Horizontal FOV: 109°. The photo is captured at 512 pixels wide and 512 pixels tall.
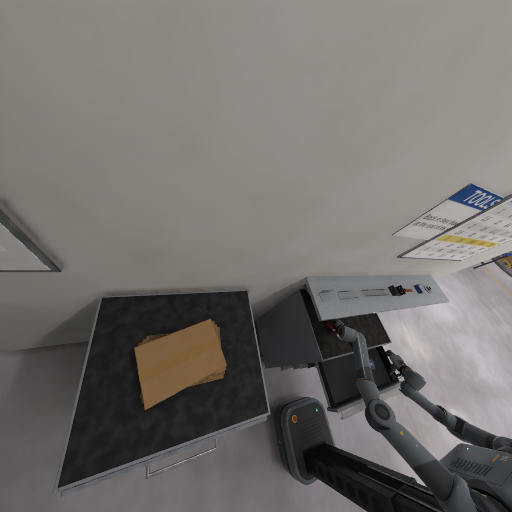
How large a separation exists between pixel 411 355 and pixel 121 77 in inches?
151.34

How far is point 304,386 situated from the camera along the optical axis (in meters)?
1.892

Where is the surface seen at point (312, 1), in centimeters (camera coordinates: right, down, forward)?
(7.5, -33.9, 24.3)

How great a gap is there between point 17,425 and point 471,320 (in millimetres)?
6536

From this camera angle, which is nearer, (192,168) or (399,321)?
(192,168)

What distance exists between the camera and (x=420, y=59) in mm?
318

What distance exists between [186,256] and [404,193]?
0.811 metres

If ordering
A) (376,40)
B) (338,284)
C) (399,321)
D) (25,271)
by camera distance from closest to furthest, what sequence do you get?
(376,40)
(25,271)
(338,284)
(399,321)

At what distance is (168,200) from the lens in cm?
46.8

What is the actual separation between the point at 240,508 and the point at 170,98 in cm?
228.6

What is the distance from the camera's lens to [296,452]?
138.1 centimetres

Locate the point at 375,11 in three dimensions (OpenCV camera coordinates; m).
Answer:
(0.171, -0.350, 0.261)

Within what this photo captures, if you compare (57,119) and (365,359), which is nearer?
(57,119)

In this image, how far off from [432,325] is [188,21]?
4.636 meters

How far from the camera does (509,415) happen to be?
9.014 ft

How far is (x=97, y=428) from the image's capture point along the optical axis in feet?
2.028

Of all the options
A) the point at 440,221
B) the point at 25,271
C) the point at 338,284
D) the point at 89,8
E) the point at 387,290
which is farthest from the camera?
the point at 387,290

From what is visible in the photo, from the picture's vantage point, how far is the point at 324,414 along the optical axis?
159.2 cm

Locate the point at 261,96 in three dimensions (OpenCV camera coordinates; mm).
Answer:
(10, -280, 320)

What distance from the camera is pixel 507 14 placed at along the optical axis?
290 mm

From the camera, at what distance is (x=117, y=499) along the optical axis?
113.4cm

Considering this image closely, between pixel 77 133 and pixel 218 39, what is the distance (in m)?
0.279
